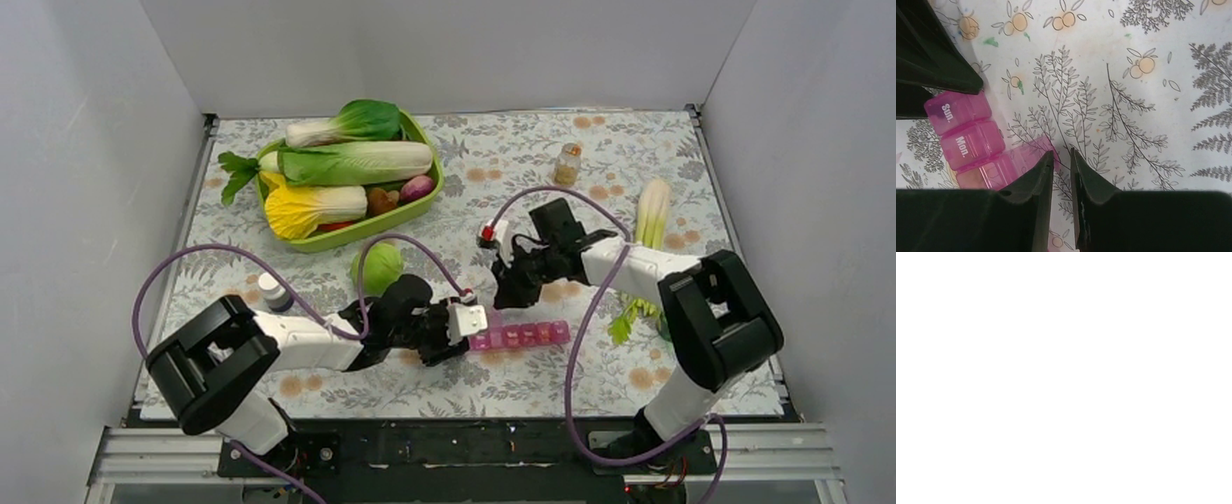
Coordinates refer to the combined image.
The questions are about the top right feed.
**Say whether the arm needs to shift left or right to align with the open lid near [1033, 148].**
left

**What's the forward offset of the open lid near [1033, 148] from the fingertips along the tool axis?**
About 0.009 m.

